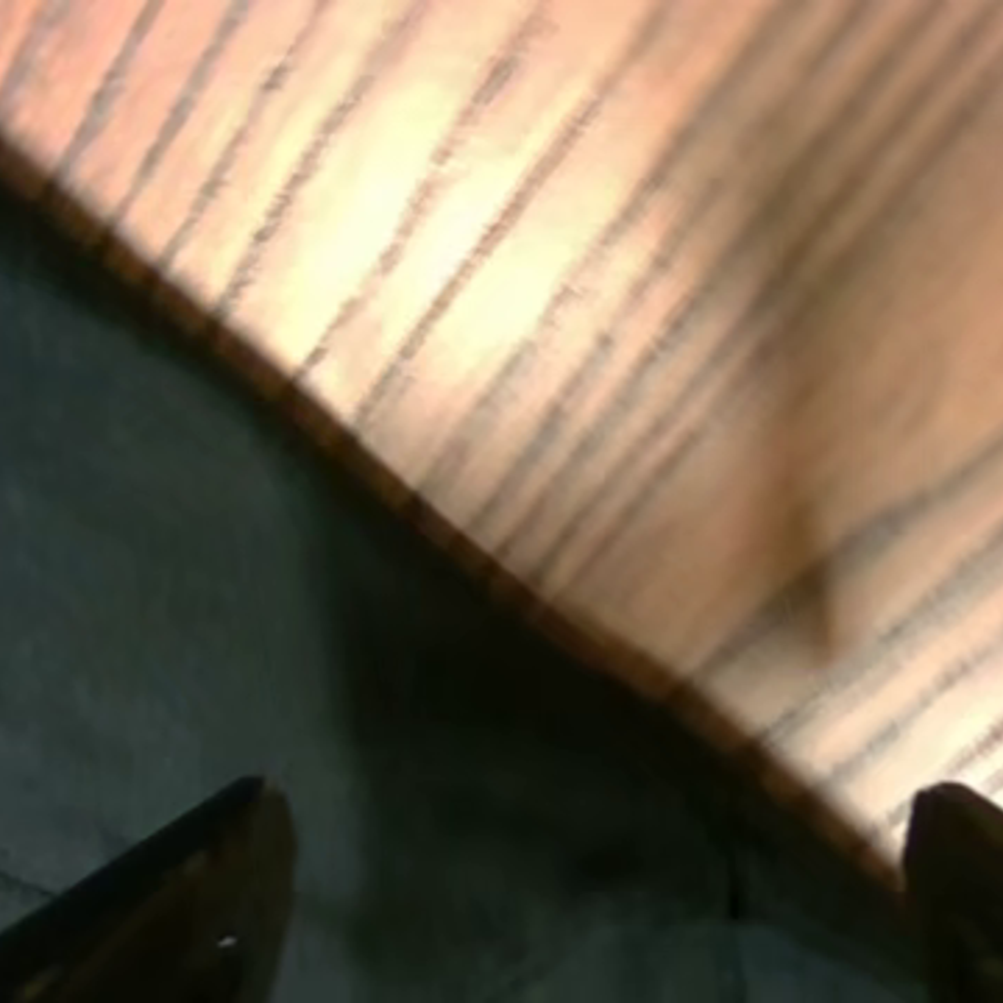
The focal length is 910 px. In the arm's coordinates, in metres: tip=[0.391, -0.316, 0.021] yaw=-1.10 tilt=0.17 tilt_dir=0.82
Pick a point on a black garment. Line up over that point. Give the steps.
Black garment: at (76, 608)
Going straight down, the gripper lands at: (609, 701)
Offset right in the image: about -0.075 m
Offset up in the image: about 0.010 m
Image right, in the arm's axes = (cos(yaw), sin(yaw)) = (cos(-1.10), sin(-1.10)) = (0.454, -0.891)
Image up, in the arm's axes = (-sin(yaw), cos(yaw)) = (0.891, 0.454)
Move = offset right * image right + offset up * image up = -0.075 * (0.454, -0.891) + 0.010 * (0.891, 0.454) = (-0.025, 0.071) m
Goal = tip + move = (0.391, -0.316) + (-0.025, 0.071) = (0.366, -0.245) m
Length of the move = sqrt((-0.025)^2 + 0.071^2) = 0.075 m
Lined up to begin with (within 0.02 m)? 0.075 >= 0.02, so no
